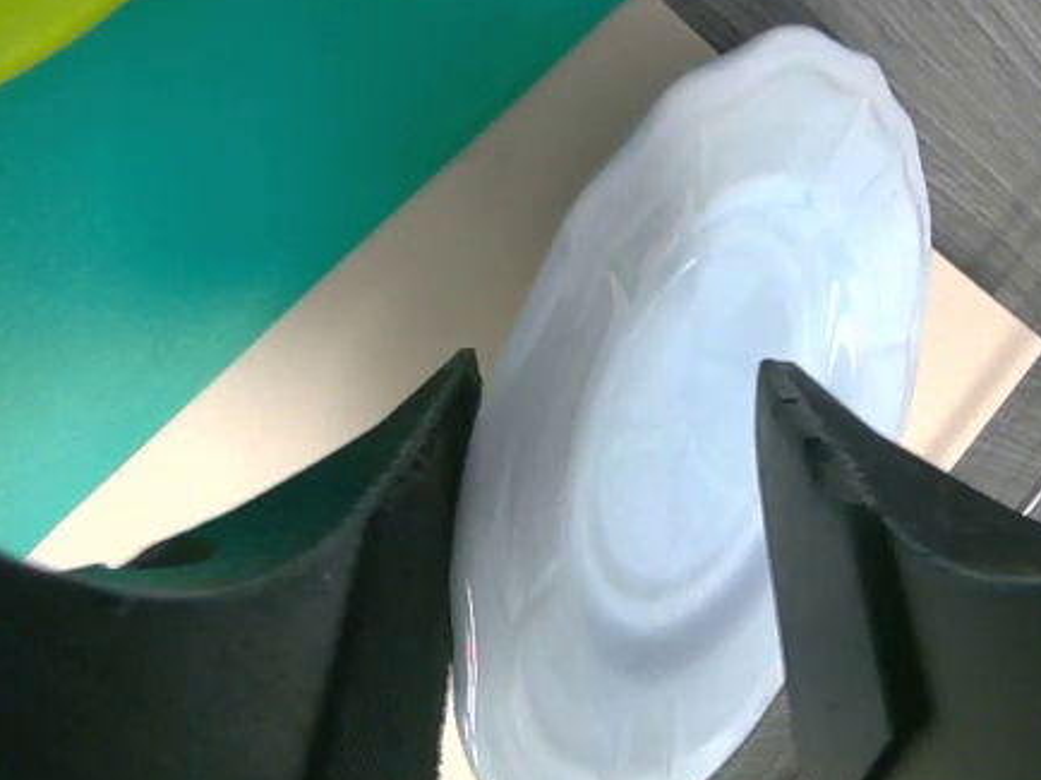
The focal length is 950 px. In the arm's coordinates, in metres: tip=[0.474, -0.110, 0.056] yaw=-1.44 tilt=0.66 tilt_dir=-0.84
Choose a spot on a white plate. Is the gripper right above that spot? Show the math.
White plate: at (756, 226)
Spot straight below the gripper: (628, 372)
Gap right in the picture ≈ 0.029 m
Gap up in the picture ≈ 0.015 m
Picture right, in the arm's axes = (cos(yaw), sin(yaw)) = (cos(-1.44), sin(-1.44)) = (0.130, -0.991)
Picture up, in the arm's axes = (-sin(yaw), cos(yaw)) = (0.991, 0.130)
Move = gap right × picture right + gap up × picture up = 0.029 × (0.130, -0.991) + 0.015 × (0.991, 0.130) = (0.019, -0.027) m
Goal = tip + move = (0.474, -0.110) + (0.019, -0.027) = (0.493, -0.137) m
Length of the move = √(0.019² + (-0.027)²) = 0.033 m
Lined up (within 0.02 m)? 0.033 ≥ 0.02, so no
